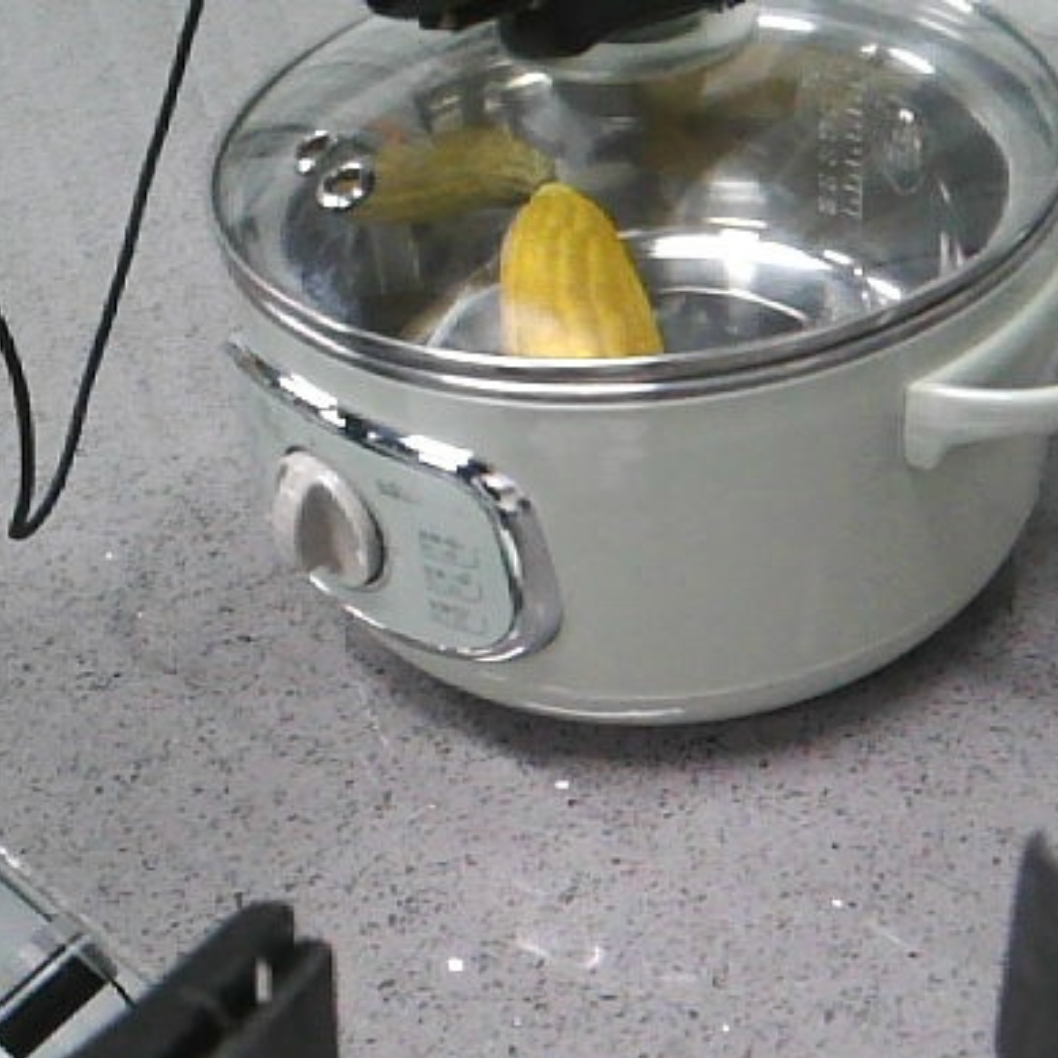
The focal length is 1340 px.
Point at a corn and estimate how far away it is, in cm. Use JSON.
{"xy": [572, 292], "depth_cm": 40.6}
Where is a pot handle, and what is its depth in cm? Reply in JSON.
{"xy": [947, 414], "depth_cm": 31.3}
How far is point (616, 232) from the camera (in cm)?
44.6
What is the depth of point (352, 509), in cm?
33.9
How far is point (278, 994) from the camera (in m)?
0.101
